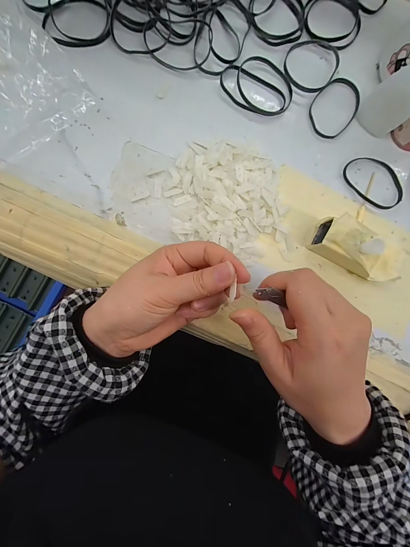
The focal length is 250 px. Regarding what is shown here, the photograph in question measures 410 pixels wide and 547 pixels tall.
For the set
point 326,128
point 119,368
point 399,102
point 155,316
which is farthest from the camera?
point 326,128

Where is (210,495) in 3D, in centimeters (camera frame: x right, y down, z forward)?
(0.7, 27.4, 30.9)

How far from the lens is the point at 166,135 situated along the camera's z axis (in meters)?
0.261

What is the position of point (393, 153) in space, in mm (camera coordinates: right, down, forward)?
(212, -135, 281)

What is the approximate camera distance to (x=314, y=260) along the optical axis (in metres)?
0.272

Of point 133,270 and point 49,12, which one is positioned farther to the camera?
point 49,12

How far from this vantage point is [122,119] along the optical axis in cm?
26.0

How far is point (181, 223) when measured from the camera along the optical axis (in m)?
0.257

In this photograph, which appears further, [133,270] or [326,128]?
[326,128]

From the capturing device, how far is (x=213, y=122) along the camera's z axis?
26.4 centimetres

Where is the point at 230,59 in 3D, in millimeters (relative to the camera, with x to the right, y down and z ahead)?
(26, -222, 259)

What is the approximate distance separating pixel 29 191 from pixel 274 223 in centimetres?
24.8

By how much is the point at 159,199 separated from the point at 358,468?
0.277 m

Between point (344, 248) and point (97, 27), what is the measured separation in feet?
1.130

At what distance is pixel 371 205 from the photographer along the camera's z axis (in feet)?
0.896

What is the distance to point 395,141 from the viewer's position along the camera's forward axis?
279mm

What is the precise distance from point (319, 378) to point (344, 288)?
147 millimetres

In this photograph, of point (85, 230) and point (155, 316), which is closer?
point (155, 316)

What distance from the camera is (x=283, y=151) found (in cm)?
27.1

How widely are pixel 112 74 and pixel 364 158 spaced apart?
28.4 centimetres

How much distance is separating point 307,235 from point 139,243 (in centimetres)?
17.7

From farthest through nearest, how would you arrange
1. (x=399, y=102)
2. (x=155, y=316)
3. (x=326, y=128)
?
(x=326, y=128) → (x=399, y=102) → (x=155, y=316)

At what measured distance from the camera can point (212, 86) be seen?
264 mm
